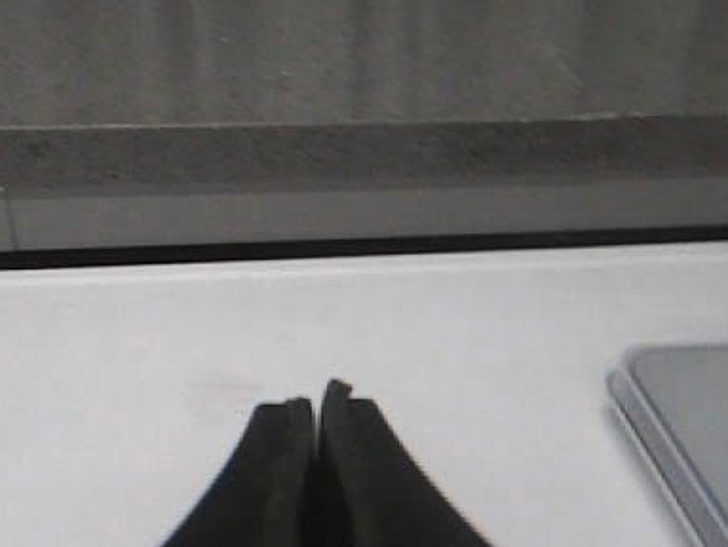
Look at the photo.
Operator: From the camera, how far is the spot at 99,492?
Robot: 42.2 centimeters, roughly.
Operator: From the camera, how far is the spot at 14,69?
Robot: 60.0 centimeters, roughly.
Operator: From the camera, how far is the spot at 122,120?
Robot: 54.1 centimeters, roughly.
